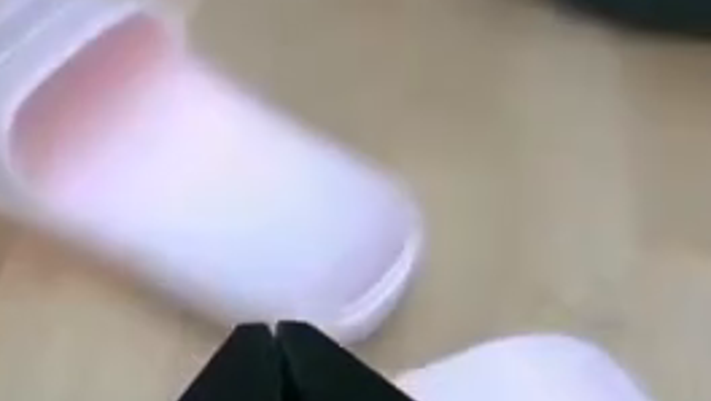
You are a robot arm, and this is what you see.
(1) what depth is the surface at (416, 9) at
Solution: 42.2 cm
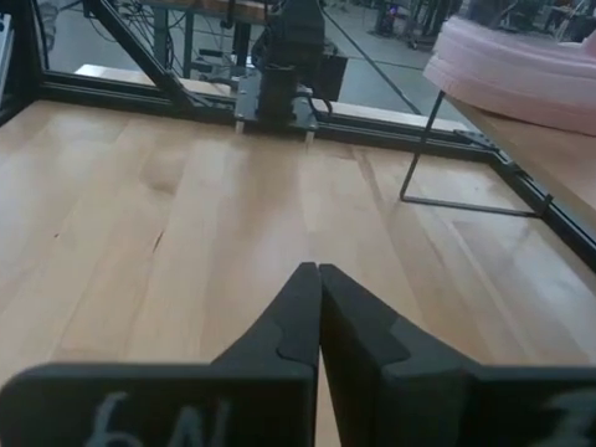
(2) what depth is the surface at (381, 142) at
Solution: 66.2 cm
